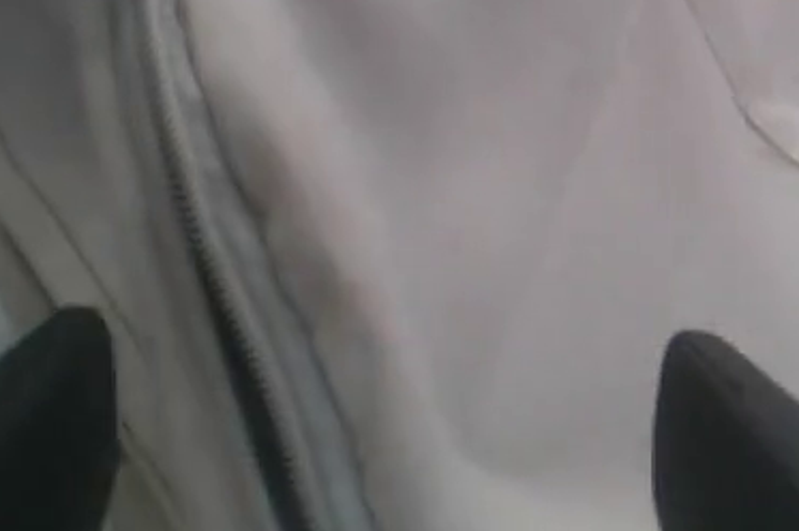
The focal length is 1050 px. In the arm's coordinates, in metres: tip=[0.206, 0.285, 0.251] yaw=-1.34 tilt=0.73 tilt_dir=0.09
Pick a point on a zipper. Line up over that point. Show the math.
Zipper: pixel (228, 337)
Spot straight below the gripper: (340, 436)
Error right in the picture ~ -0.018 m
Error up in the picture ~ 0.015 m
Picture right, in the arm's axes = (cos(yaw), sin(yaw)) = (cos(-1.34), sin(-1.34)) = (0.229, -0.973)
Picture up, in the arm's axes = (-sin(yaw), cos(yaw)) = (0.973, 0.229)
Move = error right * picture right + error up * picture up = -0.018 * (0.229, -0.973) + 0.015 * (0.973, 0.229) = (0.010, 0.021) m
Target = tip + move = (0.206, 0.285) + (0.010, 0.021) = (0.216, 0.306) m
Distance to move = sqrt(0.010**2 + 0.021**2) = 0.023 m
Lined up to begin with (within 0.02 m)? 0.023 >= 0.02, so no
